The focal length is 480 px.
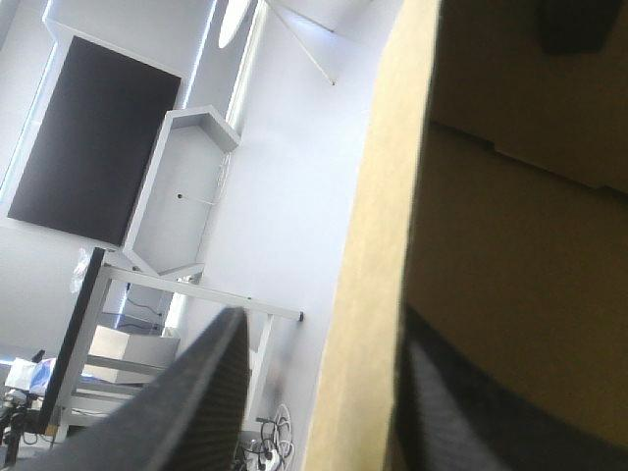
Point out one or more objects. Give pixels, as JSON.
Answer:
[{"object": "board", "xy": [368, 293]}]

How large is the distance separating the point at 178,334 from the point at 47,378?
3039 millimetres

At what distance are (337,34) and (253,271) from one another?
1.83 m

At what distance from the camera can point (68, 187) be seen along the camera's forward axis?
16.866 ft

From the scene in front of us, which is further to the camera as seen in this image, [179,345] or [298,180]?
[179,345]

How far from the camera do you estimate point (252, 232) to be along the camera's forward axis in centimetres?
393.4

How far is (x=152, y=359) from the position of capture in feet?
16.50

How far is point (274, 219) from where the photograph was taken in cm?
356.0

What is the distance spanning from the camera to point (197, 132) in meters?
5.62

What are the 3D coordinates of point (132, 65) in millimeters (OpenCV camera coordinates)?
(-1962, -1631, 5441)

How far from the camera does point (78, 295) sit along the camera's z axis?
2158mm

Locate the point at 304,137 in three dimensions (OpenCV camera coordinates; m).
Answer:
(-0.033, -0.530, 3.479)

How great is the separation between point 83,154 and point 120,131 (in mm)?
446

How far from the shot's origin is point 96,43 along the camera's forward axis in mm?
5344

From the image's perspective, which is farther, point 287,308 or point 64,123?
point 64,123

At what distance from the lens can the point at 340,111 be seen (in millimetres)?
3040

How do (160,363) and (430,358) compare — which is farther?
(160,363)

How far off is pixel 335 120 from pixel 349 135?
303 mm
